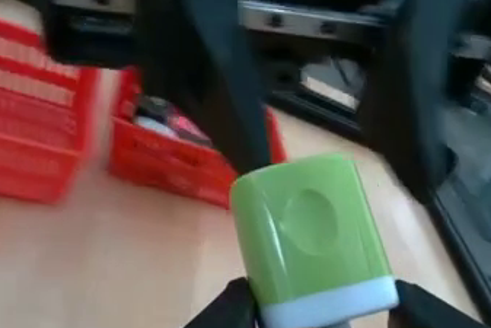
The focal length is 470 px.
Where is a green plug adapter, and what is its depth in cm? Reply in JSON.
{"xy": [319, 274], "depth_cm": 9.3}
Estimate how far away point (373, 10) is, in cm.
17.5
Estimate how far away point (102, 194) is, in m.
0.36
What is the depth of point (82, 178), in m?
0.36
